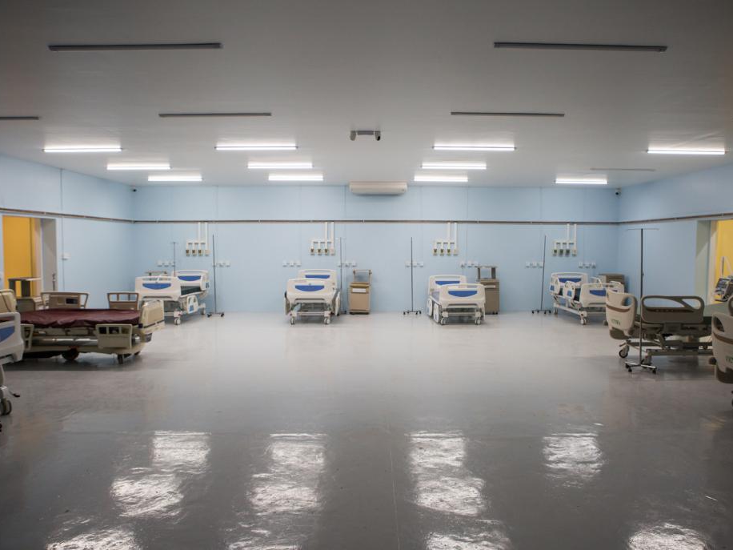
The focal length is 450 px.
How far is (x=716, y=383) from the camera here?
5.87 metres

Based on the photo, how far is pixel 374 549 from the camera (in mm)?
2617

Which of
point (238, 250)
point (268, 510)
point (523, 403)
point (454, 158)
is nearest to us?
point (268, 510)

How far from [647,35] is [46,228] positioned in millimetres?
11529

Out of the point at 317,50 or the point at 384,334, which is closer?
the point at 317,50

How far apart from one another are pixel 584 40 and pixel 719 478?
3676 mm

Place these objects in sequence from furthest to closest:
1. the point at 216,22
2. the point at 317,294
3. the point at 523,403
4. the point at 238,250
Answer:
the point at 238,250 → the point at 317,294 → the point at 523,403 → the point at 216,22

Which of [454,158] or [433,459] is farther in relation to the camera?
[454,158]

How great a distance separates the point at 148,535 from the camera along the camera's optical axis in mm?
2794

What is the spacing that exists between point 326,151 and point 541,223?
7514mm

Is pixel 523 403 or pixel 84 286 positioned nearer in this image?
pixel 523 403

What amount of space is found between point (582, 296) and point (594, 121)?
17.9 feet

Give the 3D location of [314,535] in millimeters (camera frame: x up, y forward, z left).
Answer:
(-1572, 2754, 309)

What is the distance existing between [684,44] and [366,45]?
2771 mm

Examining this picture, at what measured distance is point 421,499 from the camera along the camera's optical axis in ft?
10.2

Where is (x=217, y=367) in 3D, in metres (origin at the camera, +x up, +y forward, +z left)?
(-1.37, 6.81, 2.21)

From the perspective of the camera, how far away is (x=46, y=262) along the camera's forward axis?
10324mm

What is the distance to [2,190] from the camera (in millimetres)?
8727

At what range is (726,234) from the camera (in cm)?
1150

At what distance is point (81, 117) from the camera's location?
20.6 ft

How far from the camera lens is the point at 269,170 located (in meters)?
10.7

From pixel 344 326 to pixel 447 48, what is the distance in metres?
7.39

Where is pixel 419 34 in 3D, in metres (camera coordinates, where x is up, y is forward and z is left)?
(2.02, 3.80, -0.45)
